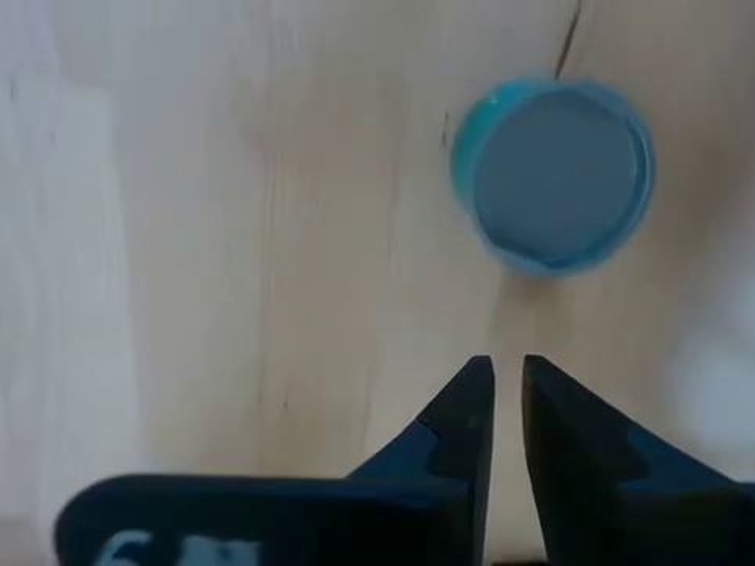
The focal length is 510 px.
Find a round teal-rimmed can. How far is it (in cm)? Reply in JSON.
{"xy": [554, 148], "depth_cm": 16.4}
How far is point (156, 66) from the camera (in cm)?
15.8
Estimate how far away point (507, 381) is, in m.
0.24
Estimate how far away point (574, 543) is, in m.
0.07
